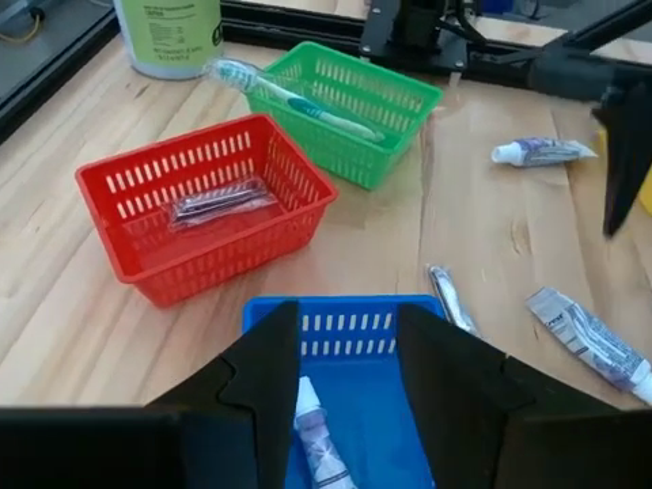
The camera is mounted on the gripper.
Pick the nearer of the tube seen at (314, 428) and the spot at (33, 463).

The spot at (33, 463).

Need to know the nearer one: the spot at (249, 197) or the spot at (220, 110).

The spot at (249, 197).

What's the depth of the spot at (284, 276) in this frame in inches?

Approx. 13 inches.

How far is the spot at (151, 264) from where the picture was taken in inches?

Approx. 13 inches.

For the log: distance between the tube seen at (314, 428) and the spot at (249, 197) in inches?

Approx. 8 inches.

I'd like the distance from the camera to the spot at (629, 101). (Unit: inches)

Approx. 9 inches.

